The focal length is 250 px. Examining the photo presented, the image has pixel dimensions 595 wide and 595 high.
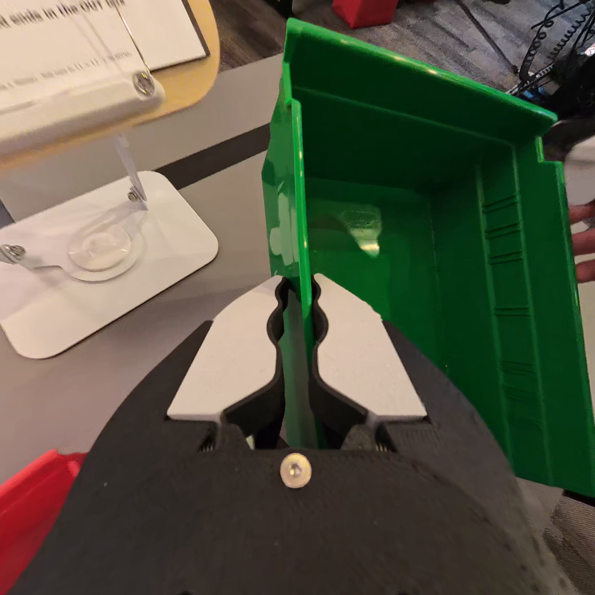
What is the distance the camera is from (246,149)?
1.260 feet

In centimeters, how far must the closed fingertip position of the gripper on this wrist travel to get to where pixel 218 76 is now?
49.7

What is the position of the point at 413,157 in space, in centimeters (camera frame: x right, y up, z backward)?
(10.1, 12.2, -21.6)

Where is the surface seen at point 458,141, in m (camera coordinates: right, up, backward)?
(0.131, 0.127, -0.203)

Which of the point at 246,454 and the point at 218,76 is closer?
the point at 246,454

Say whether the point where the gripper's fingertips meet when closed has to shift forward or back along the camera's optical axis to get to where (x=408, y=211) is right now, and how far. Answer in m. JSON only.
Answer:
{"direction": "forward", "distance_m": 0.110}

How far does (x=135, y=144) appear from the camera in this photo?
0.36 meters

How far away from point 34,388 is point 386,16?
2.96 m

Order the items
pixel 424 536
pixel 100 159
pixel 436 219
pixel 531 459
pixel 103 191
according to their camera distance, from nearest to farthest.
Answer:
pixel 424 536 → pixel 531 459 → pixel 436 219 → pixel 103 191 → pixel 100 159

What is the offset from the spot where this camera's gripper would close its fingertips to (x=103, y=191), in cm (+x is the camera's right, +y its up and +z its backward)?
(-24.8, 12.5, -17.5)

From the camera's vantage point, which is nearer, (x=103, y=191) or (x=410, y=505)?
(x=410, y=505)

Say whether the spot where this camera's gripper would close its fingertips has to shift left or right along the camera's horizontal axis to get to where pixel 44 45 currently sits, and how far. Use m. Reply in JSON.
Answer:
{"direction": "left", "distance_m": 0.142}

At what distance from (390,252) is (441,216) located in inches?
2.80

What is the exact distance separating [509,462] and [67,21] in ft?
1.41

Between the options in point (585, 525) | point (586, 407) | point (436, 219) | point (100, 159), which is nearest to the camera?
point (586, 407)

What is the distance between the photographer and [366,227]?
0.768ft

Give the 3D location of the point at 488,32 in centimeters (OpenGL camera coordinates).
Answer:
(169.0, 235.2, -221.2)

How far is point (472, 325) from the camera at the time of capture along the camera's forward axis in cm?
23.2

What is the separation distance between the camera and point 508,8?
8.089 ft

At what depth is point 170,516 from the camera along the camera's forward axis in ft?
0.14

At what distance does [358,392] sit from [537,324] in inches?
8.30

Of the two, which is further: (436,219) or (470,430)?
(436,219)

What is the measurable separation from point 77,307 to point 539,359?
0.43 meters

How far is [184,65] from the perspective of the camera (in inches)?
7.06

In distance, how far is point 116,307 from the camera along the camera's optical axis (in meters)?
0.27

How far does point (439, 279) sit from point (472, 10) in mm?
3681

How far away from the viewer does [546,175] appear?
18.9 cm
